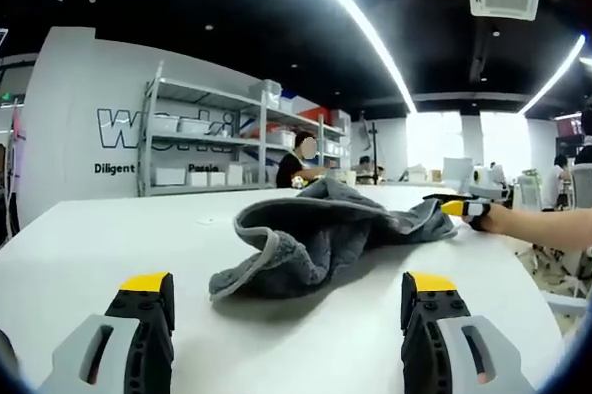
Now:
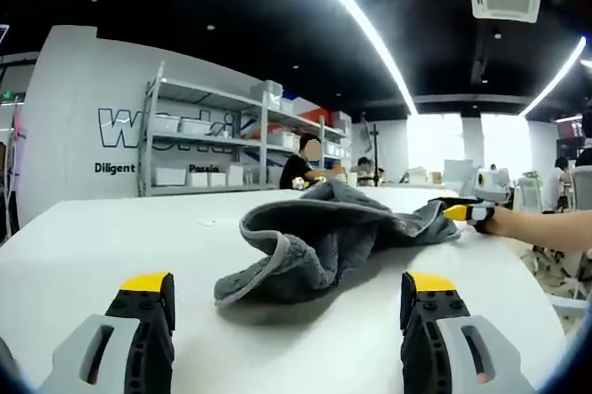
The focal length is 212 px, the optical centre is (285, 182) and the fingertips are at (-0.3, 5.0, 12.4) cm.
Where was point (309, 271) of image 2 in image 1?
[299, 267]
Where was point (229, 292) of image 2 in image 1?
[222, 286]
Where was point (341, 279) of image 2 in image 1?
[333, 275]
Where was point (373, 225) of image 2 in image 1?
[366, 223]
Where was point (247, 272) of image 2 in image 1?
[240, 267]
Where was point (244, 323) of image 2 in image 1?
[237, 317]
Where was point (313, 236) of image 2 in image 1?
[305, 233]
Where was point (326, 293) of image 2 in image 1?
[318, 289]
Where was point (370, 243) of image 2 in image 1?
[362, 240]
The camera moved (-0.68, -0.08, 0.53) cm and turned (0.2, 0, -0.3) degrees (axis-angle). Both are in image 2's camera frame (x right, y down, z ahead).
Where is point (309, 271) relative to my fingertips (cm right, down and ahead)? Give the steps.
In image 1: (299, 267)
Lens distortion: small
Without the rotation = (299, 267) rotated by (-0.2, 0, 0.3) degrees = (299, 268)
Parallax in x = 299 - 309 = -10 px
Pixels from centre = 299 - 285 = 14 px
Depth = (focal length * move right - pixels from centre * move ahead) / parallax = (212 * (-0.68) - 14 * 0.53) / (-10) = (-144.16 - 7.42) / (-10) = -151.58 / (-10) = 15.2 cm
Right of the camera: about 1.8 cm
Down from the camera: about 6.8 cm
From the fingertips = (right, down, depth) - fingertips = (1.8, 6.8, 15.2) - (-0.3, 5.0, 12.4) = (2.1, 1.8, 2.8) cm
Between the fingers? no
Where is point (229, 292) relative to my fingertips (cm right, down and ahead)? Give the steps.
In image 1: (222, 286)
Lens distortion: too large to triangulate
Estimated depth: about 13.2 cm
Right of the camera: about -4.0 cm
Down from the camera: about 7.8 cm
From the fingertips = (right, down, depth) - fingertips = (-4.0, 7.8, 13.2) - (-0.3, 5.0, 12.4) = (-3.7, 2.8, 0.8) cm
Between the fingers? no
